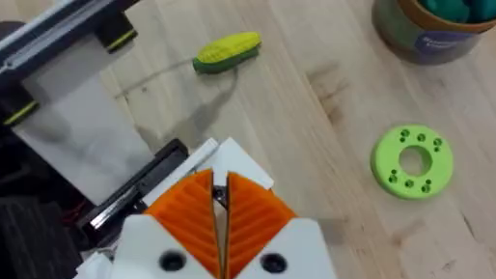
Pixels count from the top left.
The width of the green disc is 9.0 cm.
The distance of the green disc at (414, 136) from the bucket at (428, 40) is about 10.8 cm.
